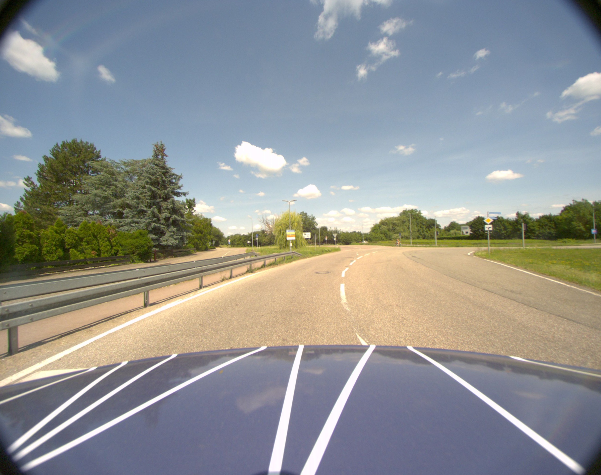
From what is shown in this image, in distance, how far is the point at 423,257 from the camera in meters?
18.2

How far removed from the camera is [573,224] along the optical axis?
4658cm

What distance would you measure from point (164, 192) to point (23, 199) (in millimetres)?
18876

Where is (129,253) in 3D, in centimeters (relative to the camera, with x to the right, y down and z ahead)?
(-1247, 101, 1530)

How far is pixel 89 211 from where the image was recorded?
29.3m

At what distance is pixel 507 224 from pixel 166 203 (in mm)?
104922

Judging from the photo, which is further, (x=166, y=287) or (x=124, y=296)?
(x=166, y=287)

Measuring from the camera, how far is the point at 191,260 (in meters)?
22.1

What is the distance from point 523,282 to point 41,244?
69.9 feet

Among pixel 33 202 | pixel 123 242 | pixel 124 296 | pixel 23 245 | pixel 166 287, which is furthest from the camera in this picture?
pixel 33 202

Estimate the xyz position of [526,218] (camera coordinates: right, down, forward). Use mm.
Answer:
(74267, -7129, 69806)

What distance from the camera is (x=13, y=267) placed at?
380 inches

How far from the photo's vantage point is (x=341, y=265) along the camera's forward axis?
47.4 ft

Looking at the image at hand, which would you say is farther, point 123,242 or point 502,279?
point 123,242

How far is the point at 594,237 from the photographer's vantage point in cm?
4558

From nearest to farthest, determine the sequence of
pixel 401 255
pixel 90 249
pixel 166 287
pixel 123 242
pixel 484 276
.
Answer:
pixel 166 287
pixel 484 276
pixel 90 249
pixel 123 242
pixel 401 255

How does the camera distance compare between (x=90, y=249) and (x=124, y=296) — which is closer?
(x=124, y=296)

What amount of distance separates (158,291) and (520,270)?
14826mm

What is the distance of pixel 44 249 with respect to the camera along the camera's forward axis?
1066cm

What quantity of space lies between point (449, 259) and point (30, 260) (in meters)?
24.8

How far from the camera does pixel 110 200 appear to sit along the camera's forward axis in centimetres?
2704

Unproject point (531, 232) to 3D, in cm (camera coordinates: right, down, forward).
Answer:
(7508, -248, 6889)

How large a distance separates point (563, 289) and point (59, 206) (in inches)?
1866
